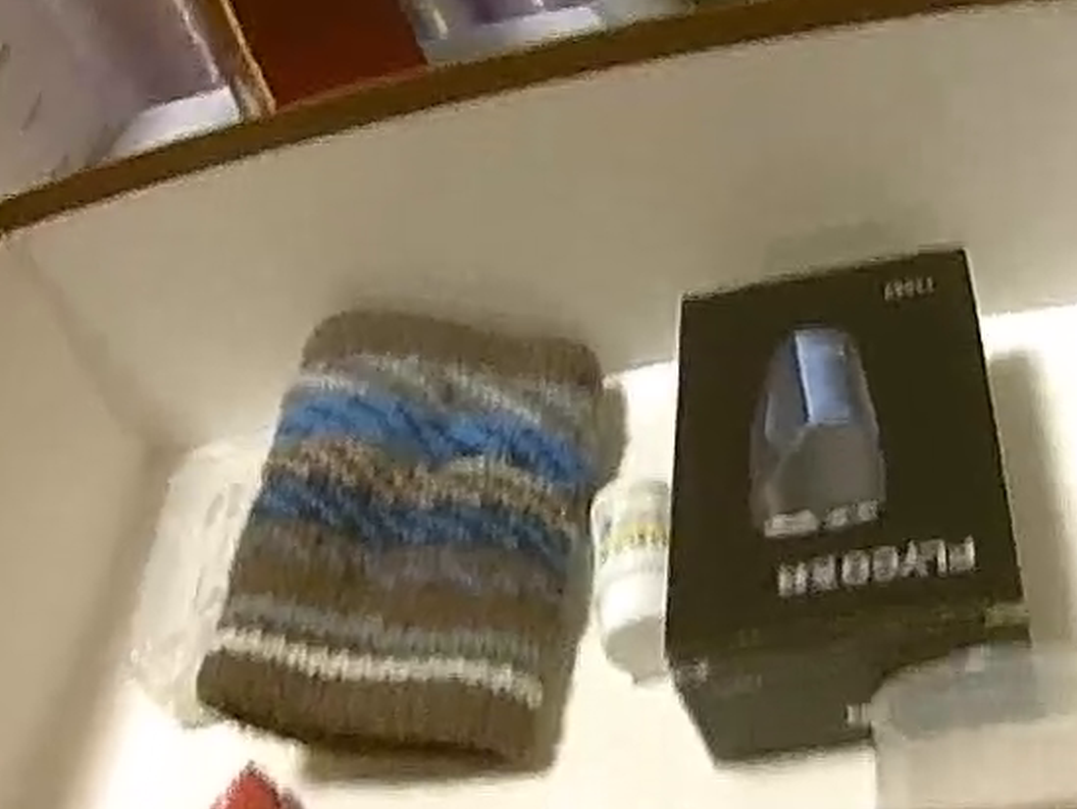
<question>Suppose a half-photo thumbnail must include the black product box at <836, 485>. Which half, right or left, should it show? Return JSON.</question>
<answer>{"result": "right"}</answer>
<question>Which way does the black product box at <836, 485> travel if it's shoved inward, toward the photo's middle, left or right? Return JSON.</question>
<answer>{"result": "left"}</answer>
